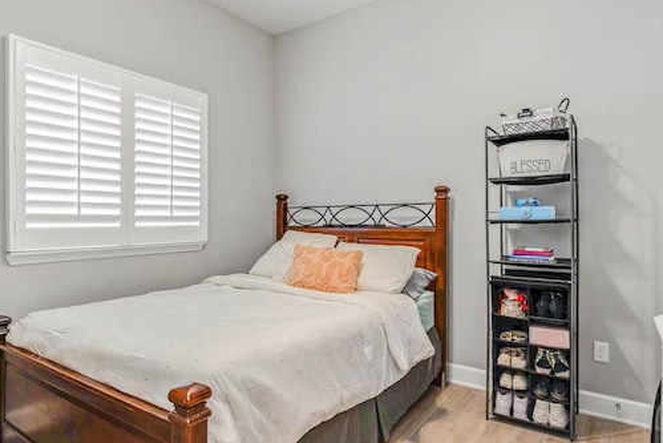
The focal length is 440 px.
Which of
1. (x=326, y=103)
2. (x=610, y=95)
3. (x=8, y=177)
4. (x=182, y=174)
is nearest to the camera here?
(x=8, y=177)

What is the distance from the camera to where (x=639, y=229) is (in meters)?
2.55

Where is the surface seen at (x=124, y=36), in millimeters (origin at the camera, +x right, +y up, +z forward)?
(-1366, 1214, 2827)

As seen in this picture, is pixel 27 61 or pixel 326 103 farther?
pixel 326 103

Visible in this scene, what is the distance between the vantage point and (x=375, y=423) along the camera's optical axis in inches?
84.7

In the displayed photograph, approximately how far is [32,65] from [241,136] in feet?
5.46

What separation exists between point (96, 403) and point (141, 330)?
32 centimetres

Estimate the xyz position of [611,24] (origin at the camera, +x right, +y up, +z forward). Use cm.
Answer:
(159, 112, 263)

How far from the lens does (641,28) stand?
256 cm

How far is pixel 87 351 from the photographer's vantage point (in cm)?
159

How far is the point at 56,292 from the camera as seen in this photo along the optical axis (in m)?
2.45

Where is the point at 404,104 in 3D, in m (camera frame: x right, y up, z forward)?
(0.54, 0.87, 3.35)

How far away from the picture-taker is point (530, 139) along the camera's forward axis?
8.55 ft

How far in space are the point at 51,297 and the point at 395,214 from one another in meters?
2.35

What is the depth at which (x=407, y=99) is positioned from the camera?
334 cm

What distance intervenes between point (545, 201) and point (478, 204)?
40 cm

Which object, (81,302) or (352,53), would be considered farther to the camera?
(352,53)

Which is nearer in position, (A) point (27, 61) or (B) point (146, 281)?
(A) point (27, 61)

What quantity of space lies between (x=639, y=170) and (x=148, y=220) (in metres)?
3.00

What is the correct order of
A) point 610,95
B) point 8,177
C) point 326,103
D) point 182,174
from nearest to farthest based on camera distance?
point 8,177
point 610,95
point 182,174
point 326,103

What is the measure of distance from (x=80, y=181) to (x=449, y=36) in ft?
8.64

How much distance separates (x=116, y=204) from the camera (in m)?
2.73

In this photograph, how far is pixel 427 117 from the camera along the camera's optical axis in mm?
3246
